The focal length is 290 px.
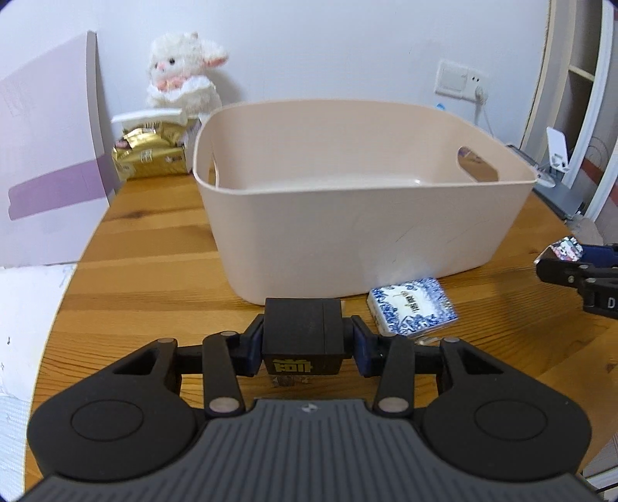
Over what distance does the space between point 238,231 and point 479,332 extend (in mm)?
213

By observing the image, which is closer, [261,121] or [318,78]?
[261,121]

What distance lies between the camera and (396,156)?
359mm

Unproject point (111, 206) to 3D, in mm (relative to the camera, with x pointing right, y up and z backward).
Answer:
(-286, 65, -338)

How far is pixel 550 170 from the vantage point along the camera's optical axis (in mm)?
581

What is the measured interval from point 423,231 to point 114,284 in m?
0.282

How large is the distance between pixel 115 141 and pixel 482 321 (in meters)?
0.745

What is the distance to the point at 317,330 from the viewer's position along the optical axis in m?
0.125

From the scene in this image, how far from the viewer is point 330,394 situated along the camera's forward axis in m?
0.179

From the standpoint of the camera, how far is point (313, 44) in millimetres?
479

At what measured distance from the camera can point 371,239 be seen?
17.9cm

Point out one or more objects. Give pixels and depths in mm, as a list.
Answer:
- blue-patterned packet (411, 309): 206 mm
- beige bin (348, 216): 161 mm

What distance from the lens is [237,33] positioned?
436mm

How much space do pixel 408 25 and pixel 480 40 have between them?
0.697 ft

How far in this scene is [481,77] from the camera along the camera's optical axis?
0.550 m

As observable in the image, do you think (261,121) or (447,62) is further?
(447,62)

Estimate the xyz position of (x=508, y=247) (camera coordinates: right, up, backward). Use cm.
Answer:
(24.7, 0.5, -29.9)

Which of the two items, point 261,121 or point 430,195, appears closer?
point 430,195
